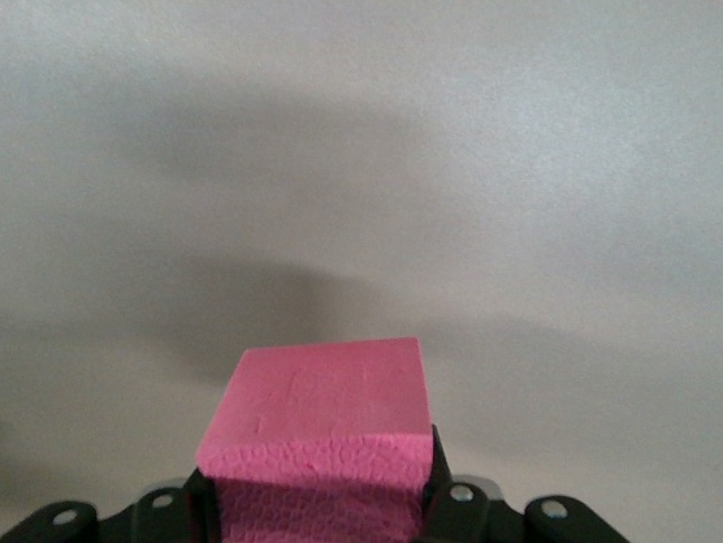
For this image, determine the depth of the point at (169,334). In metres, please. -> 0.27 m.
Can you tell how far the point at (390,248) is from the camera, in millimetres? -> 247 mm.
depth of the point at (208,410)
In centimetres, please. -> 28 cm.
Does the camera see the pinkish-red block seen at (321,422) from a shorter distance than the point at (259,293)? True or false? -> True.
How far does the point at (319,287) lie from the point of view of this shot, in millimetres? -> 255 mm.
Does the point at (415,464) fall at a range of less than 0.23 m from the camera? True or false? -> True.
